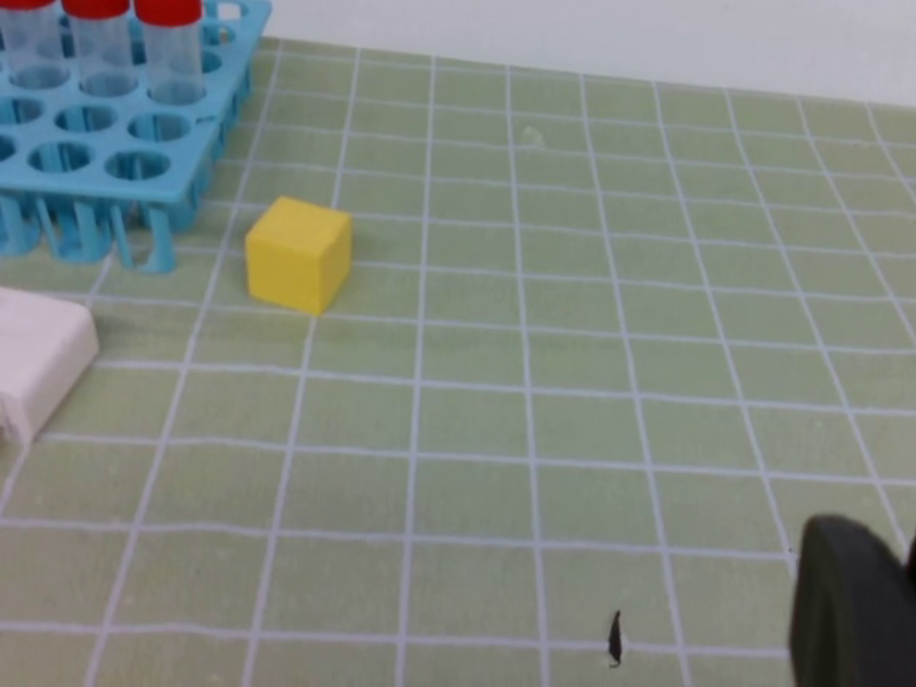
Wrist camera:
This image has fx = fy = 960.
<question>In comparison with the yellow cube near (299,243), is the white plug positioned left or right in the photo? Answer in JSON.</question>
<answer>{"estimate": "left"}</answer>
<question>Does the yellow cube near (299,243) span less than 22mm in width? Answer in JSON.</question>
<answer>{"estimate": false}</answer>
